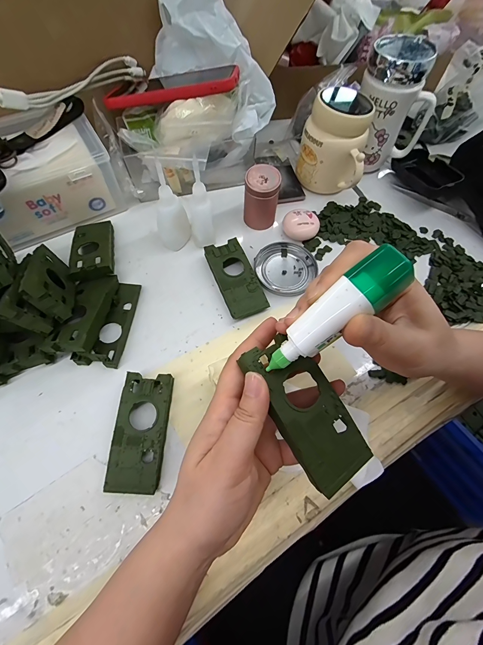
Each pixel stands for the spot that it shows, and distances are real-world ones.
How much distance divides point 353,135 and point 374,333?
1.052ft

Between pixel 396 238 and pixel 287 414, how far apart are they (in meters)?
0.327

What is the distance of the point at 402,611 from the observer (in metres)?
0.223

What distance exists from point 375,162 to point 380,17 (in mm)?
240

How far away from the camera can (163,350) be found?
0.316 m

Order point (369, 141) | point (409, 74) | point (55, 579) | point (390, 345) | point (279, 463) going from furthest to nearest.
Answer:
point (369, 141)
point (409, 74)
point (55, 579)
point (279, 463)
point (390, 345)

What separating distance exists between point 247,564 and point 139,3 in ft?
2.056

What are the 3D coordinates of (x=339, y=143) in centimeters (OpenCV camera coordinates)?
(12.4, -22.8, 35.9)

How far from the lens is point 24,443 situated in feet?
0.895

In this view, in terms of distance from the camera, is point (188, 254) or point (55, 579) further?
point (188, 254)

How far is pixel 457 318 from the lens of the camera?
1.099 feet

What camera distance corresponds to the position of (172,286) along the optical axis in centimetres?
35.0

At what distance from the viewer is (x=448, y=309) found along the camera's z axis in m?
0.338

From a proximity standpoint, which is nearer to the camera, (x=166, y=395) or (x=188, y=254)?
(x=166, y=395)

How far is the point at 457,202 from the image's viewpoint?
0.405 m

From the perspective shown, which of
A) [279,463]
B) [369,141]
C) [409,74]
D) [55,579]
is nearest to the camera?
[279,463]

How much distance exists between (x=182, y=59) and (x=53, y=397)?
1.544 feet

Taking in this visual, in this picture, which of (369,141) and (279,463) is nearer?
(279,463)

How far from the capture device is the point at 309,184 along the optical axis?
1.368 feet

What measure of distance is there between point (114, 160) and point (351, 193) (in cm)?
34.2

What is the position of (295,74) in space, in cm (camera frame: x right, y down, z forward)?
(8.9, -40.5, 46.2)

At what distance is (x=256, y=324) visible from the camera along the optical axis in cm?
33.0

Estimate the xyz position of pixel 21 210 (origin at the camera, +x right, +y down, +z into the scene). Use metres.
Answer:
(-0.261, -0.133, 0.334)
